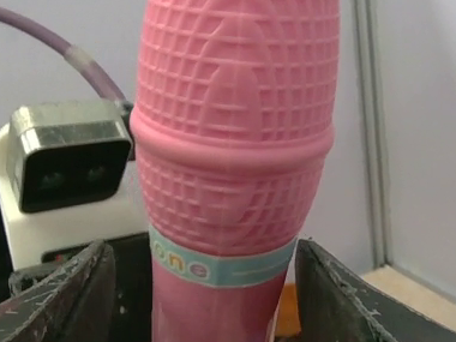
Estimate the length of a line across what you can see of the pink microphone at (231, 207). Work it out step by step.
Physical span ≈ 3.6 cm
Endpoints: (145, 202), (306, 212)
Span in the image = sqrt((306 - 145)^2 + (212 - 202)^2) = 161 px
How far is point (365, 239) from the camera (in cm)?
102.9
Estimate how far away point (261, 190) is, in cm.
10.5
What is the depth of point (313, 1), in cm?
9.6
